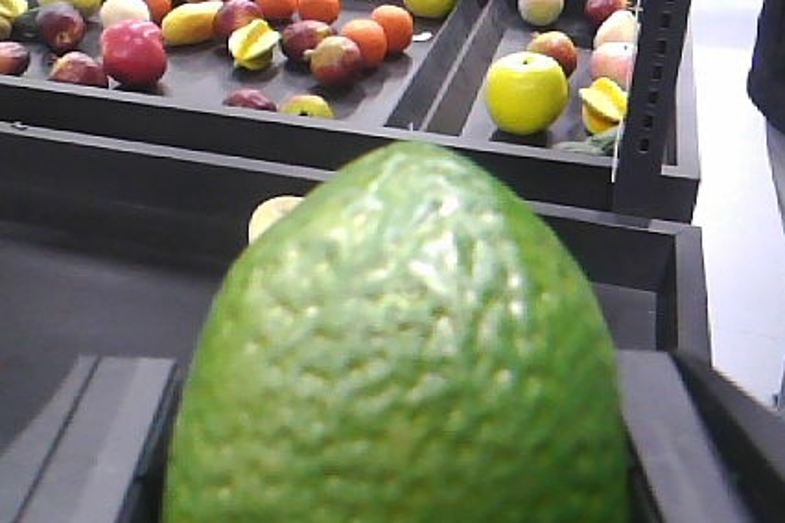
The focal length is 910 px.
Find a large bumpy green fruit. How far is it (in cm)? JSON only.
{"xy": [404, 389], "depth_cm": 8.9}
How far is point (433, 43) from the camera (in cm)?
140.8
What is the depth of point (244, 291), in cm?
10.2
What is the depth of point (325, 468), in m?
0.09
